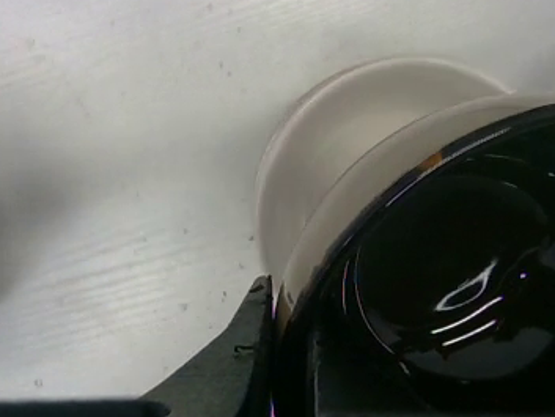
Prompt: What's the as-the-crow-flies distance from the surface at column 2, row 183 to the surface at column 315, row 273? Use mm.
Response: approximately 238 mm

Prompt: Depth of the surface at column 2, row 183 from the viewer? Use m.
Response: approximately 0.300 m

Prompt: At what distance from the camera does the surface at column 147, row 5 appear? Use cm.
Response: approximately 28.4 cm

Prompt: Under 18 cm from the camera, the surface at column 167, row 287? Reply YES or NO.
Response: NO

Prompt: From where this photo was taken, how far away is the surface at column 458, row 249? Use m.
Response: approximately 0.167 m

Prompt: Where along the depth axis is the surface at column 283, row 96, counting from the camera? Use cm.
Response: approximately 29.4 cm

